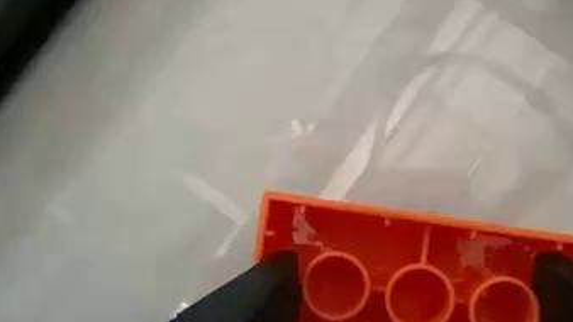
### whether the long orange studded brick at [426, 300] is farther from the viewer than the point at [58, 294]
no

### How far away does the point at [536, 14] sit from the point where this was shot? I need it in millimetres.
around 119 mm

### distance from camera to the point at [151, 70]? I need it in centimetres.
around 13.5 cm

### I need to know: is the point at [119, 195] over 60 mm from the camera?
yes

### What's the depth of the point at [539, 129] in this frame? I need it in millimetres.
around 117 mm

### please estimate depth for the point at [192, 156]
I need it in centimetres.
around 13.1 cm

